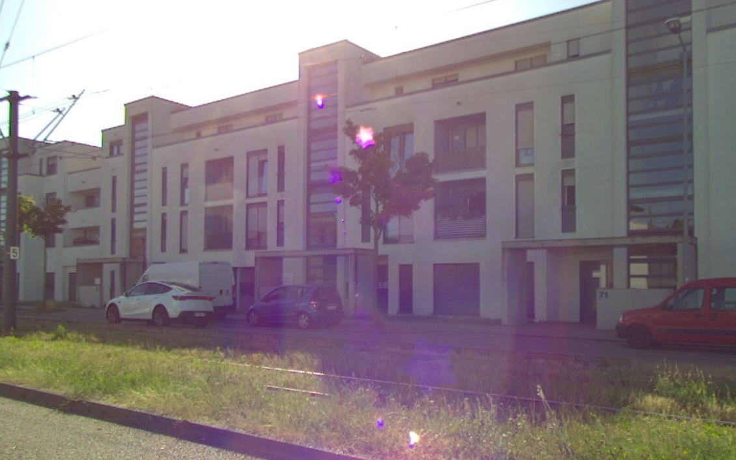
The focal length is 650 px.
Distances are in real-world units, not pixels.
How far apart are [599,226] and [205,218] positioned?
2251 cm

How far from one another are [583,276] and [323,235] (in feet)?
45.2

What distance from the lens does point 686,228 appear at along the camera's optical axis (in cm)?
2307

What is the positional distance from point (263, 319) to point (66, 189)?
33.4 m

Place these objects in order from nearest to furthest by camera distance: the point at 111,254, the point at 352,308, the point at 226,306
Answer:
the point at 226,306, the point at 352,308, the point at 111,254

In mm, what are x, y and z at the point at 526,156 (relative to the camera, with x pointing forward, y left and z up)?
(26607, -6347, 2828)

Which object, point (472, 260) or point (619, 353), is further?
point (472, 260)

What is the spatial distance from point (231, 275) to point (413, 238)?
818 centimetres

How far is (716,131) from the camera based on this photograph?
73.4ft

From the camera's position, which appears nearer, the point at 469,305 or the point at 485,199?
the point at 469,305

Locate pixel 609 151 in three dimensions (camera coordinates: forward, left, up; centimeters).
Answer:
(2440, -883, 276)

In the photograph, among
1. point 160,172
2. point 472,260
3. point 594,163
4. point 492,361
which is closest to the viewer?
point 492,361

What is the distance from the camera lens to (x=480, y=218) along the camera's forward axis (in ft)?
89.9

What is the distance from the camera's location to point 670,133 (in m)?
23.3

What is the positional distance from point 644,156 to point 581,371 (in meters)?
18.4

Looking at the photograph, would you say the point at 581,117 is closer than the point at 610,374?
No

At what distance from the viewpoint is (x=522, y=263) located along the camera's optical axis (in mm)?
23944

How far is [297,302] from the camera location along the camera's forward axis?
74.9 ft

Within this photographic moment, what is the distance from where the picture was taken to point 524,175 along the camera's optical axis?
26294 millimetres

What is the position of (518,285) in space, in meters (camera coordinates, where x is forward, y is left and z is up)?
(23.52, -5.38, -1.96)

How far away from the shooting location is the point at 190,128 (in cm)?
4246

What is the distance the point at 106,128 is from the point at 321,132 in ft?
69.5

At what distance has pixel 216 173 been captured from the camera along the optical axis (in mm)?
38695
